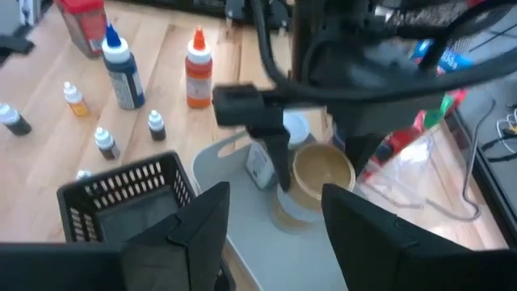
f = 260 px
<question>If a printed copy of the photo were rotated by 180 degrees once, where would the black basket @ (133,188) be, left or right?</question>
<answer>right</answer>
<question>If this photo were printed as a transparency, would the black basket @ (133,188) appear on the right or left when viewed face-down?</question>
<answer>right</answer>
